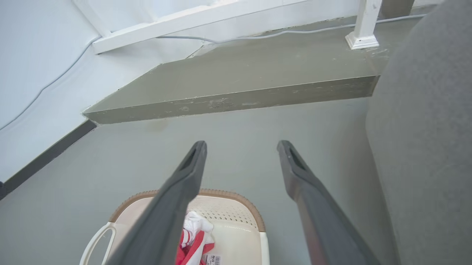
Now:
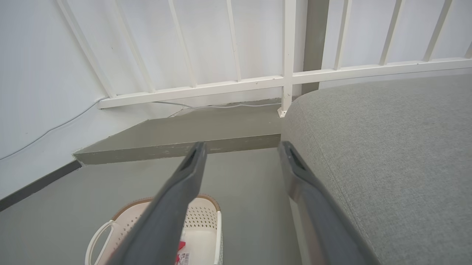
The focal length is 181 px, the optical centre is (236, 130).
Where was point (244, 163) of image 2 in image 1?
[293, 126]
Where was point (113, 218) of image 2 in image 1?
[112, 220]
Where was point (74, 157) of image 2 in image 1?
[85, 117]
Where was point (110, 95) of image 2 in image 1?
[102, 34]
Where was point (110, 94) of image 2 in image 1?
[101, 31]
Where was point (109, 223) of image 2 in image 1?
[108, 226]
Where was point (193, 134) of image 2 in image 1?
[217, 82]
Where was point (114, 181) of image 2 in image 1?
[129, 145]
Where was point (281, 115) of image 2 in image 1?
[353, 46]
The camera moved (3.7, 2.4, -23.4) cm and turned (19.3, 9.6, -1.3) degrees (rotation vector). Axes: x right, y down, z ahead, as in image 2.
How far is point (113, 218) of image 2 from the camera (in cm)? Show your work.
Same point in image 1: (112, 220)
Lens distortion: small
Corrected for the turn = (112, 220) rotated by (-19.3, -9.6, 1.3) degrees = (4, 340)
Parallax in y = 340 − 218 = 122 px
Pixels from centre = 340 − 130 = 210 px
Depth = (focal length × move down − pixels from centre × move ahead) ÷ parallax = (181 × 2.4 − 210 × (-23.4)) ÷ 122 = (434.4 − (-4914)) ÷ 122 = 5348.4 ÷ 122 = 43.8 cm
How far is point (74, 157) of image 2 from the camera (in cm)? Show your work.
Same point in image 1: (85, 117)
Lens distortion: too large to triangulate
Depth by eye ≈ 82.7 cm
